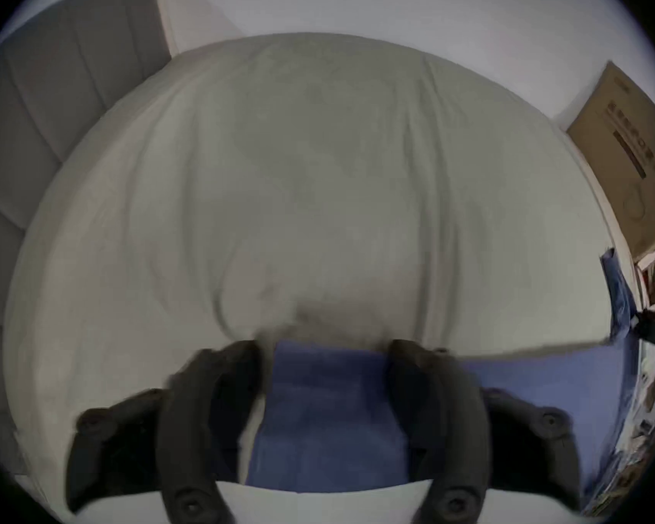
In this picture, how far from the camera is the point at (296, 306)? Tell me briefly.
Close to 4.1 in.
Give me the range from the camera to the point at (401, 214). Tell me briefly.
The point at (401, 214) sits about 4.9 in away.
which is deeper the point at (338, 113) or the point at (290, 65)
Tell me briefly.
My answer is the point at (290, 65).
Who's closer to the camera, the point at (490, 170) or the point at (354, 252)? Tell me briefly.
Closer: the point at (354, 252)
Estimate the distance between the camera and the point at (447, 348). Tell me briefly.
Maybe 3.8 in.
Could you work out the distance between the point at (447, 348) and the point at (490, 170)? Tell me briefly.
About 6.1 in.
